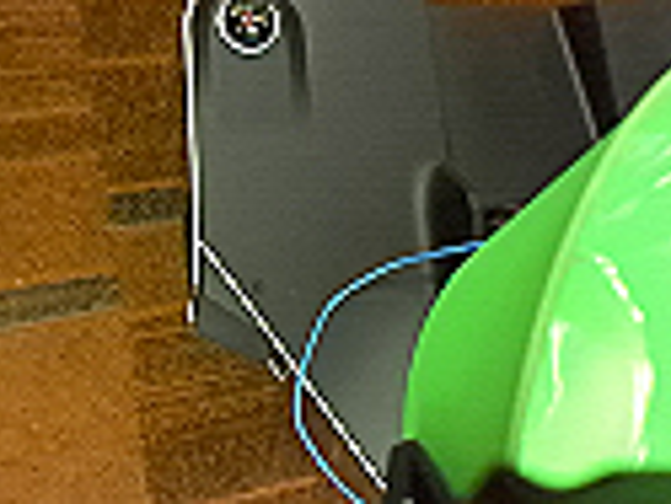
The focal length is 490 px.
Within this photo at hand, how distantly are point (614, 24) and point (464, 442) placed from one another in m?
0.549

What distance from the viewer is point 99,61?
45.9 centimetres

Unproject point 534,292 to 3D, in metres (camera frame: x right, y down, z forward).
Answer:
(0.044, 0.009, 0.107)

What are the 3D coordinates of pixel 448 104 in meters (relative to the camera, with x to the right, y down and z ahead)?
(0.111, -0.145, 0.476)

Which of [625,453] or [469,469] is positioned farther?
[625,453]

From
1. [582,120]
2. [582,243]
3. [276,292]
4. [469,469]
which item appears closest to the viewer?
[469,469]

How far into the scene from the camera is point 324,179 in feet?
1.341

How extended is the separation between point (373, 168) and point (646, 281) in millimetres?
271

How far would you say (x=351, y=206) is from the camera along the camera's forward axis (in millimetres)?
407

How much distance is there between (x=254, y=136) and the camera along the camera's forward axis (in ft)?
1.340

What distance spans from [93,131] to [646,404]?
557 millimetres

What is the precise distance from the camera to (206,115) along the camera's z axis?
407mm

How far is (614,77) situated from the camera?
0.493m

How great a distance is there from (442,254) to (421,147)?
0.318ft

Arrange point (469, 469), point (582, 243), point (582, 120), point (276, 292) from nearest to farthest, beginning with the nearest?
point (469, 469) < point (582, 243) < point (276, 292) < point (582, 120)

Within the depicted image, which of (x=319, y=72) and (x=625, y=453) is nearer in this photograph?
(x=625, y=453)

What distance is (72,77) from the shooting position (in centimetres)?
47.5

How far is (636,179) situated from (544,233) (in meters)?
0.062

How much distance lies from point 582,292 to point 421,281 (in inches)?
9.17

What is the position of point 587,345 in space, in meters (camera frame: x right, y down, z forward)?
(0.091, 0.034, 0.175)

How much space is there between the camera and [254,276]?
388 millimetres

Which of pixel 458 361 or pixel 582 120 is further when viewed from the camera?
pixel 582 120

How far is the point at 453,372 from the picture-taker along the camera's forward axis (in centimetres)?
12.7
